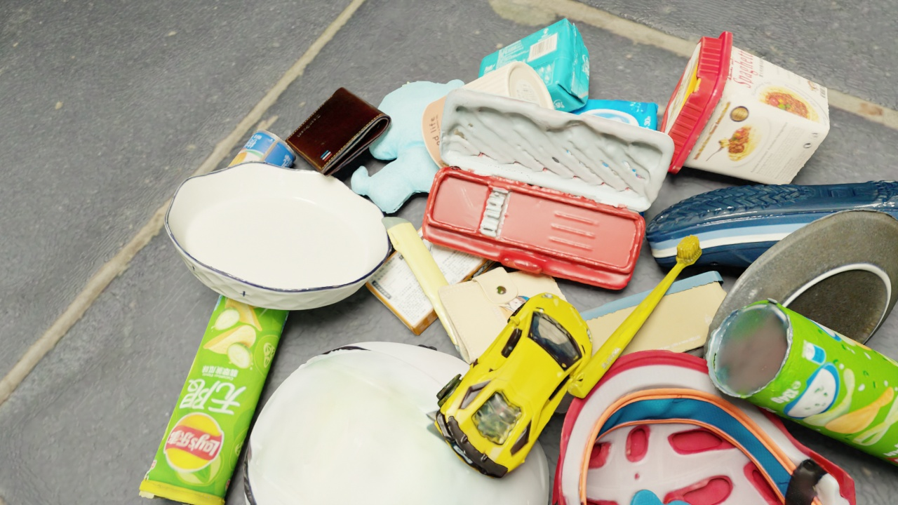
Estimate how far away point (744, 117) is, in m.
0.552
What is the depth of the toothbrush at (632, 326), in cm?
48.9
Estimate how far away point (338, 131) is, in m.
0.706
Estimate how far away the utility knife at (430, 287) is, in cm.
60.3
